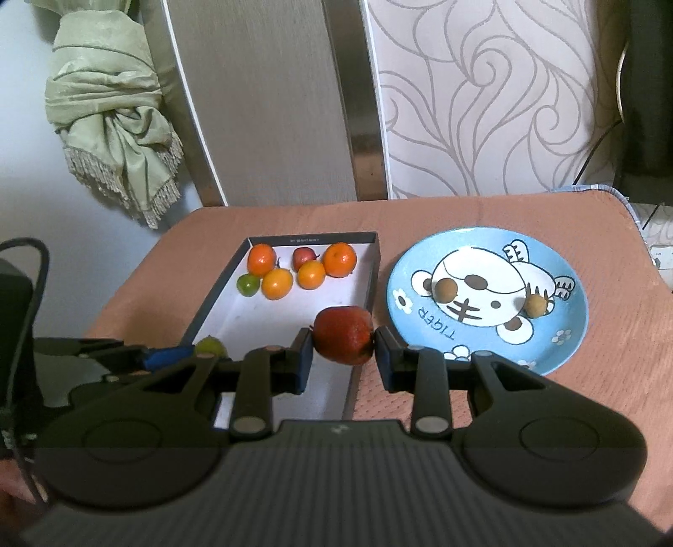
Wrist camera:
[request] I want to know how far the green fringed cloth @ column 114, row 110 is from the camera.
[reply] 16.0 in
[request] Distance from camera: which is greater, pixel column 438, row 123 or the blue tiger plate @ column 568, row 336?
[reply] Pixel column 438, row 123
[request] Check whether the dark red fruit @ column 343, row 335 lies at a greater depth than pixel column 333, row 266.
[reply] No
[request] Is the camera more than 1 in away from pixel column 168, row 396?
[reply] Yes
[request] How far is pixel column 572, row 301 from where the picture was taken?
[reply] 9.8 in
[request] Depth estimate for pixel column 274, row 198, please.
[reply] 23.7 in
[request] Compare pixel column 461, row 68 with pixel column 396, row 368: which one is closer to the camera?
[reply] Pixel column 396, row 368
